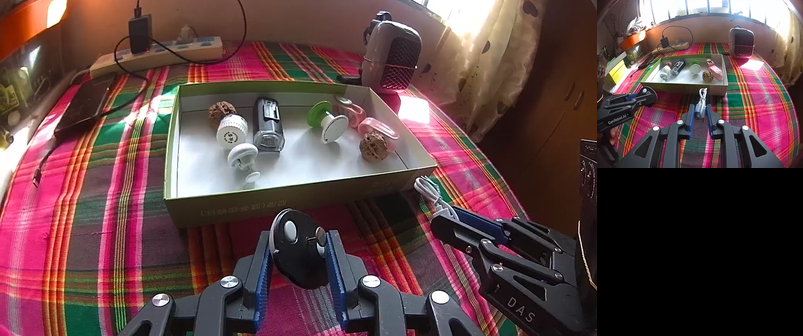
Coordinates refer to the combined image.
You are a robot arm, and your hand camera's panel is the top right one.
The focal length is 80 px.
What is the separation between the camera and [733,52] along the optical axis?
0.276 meters

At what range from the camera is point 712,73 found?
8.75 inches

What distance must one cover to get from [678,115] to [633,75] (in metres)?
0.345

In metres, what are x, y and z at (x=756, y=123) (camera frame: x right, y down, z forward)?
(0.117, 0.076, 0.120)

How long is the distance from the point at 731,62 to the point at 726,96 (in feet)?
0.535

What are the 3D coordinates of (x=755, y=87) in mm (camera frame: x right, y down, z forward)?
(158, 4, 182)

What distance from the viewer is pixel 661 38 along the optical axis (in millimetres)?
485

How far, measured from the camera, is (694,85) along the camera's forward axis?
16.6 centimetres

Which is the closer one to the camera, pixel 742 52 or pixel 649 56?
pixel 742 52

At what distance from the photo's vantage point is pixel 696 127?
0.443 ft

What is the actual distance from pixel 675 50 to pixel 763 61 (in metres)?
0.491

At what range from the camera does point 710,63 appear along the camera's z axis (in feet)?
0.812

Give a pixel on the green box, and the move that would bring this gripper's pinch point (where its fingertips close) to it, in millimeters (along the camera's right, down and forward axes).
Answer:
(687,89), offset (-29, -30, 50)

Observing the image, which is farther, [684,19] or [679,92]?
[684,19]

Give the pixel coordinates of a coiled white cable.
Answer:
(702, 103)

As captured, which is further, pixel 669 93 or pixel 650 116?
pixel 669 93

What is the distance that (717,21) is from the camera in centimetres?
36.7

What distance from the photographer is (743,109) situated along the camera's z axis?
14.8cm
